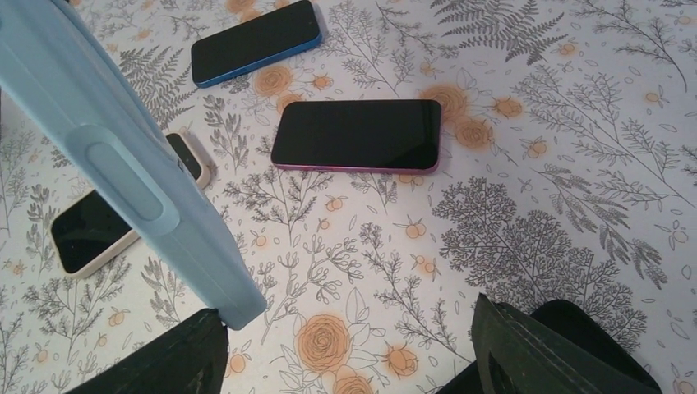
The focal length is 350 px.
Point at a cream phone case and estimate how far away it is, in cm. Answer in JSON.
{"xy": [122, 244], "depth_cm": 30.9}
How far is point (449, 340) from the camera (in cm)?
23.6
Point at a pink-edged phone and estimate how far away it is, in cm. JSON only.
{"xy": [371, 135], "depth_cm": 30.3}
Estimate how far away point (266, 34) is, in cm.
38.1
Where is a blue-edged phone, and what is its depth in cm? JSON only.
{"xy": [279, 34], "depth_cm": 37.7}
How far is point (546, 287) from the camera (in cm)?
23.8
